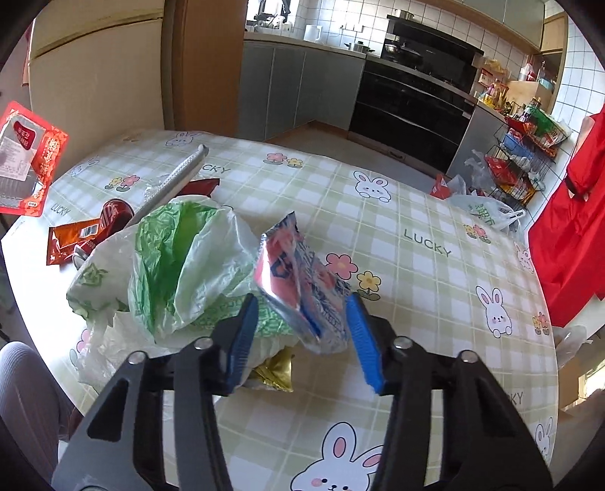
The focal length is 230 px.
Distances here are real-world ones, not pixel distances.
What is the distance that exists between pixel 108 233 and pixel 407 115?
6.386ft

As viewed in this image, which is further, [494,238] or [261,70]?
[261,70]

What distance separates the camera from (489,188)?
1039 mm

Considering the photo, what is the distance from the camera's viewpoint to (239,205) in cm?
33.6

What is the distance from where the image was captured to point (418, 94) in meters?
1.34

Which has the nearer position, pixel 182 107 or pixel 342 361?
pixel 342 361

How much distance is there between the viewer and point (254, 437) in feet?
0.46

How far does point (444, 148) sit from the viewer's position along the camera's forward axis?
1.50 meters

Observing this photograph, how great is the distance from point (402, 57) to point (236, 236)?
2.06 meters

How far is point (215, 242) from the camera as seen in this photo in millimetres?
144

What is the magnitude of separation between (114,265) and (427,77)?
195.6cm

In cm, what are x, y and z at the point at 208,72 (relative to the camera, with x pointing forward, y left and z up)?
(65.2, 35.9, 64.0)

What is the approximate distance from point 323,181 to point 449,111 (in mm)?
1636

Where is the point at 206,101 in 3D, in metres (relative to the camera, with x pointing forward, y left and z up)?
(0.735, 0.380, 0.552)

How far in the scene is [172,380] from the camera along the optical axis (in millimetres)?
61

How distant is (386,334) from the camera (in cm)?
8.3

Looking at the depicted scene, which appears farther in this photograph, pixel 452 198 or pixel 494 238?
pixel 452 198

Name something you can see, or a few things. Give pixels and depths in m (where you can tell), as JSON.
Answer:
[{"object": "gold wrapper", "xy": [278, 372], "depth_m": 0.149}, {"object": "brown sachet", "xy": [72, 238]}, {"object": "white-and-green plastic bag", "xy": [182, 264], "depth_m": 0.139}, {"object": "red can", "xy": [114, 217], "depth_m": 0.202}, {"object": "white mesh sleeve", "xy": [178, 181]}]
